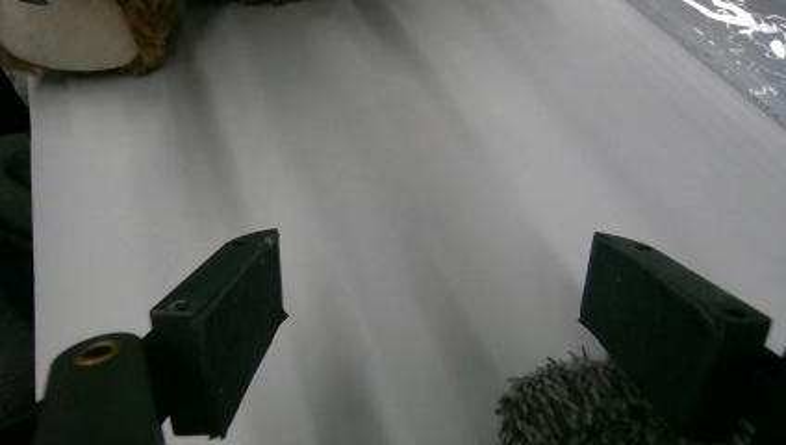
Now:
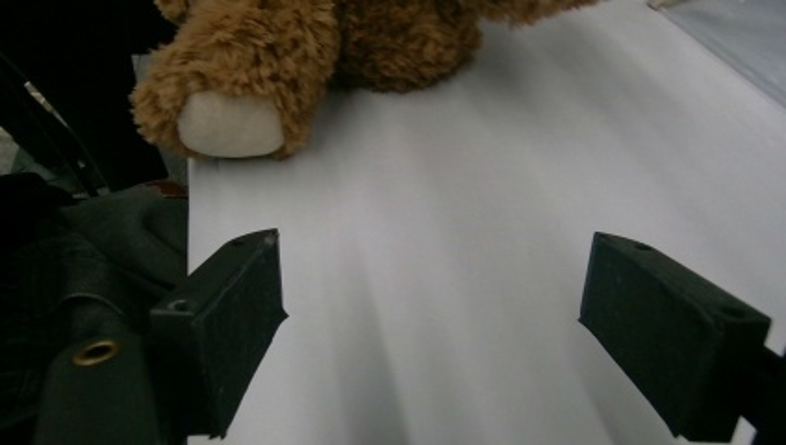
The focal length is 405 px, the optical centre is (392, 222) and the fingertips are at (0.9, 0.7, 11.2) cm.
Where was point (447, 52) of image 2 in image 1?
out of view
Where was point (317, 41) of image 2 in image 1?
out of view
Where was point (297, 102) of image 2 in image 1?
[144, 0]
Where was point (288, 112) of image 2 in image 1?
[131, 7]
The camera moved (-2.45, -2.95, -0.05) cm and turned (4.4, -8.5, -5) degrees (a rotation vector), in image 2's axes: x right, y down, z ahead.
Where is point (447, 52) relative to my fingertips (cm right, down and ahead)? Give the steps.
Same point in image 1: out of view, so can't triangulate
Depth ≈ 21.7 cm
Right of the camera = (x - centre x) · depth / focal length = (447 - 392) · 21.7 / 405 = 2.9 cm
Down from the camera = (y - centre y) · depth / focal length = (52 - 222) · 21.7 / 405 = -9.1 cm
Offset = (right, down, depth) - fingertips = (2.9, -9.1, 21.7) - (0.9, 0.7, 11.2) = (2.0, -9.8, 10.5) cm
Between the fingers? no
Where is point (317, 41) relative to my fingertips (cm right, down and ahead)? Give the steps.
Same point in image 1: out of view, so can't triangulate
Depth ≈ 18.3 cm
Right of the camera = (x - centre x) · depth / focal length = (317 - 392) · 18.3 / 405 = -3.4 cm
Down from the camera = (y - centre y) · depth / focal length = (41 - 222) · 18.3 / 405 = -8.2 cm
Offset = (right, down, depth) - fingertips = (-3.4, -8.2, 18.3) - (0.9, 0.7, 11.2) = (-4.3, -8.9, 7.1) cm
Between the fingers? no
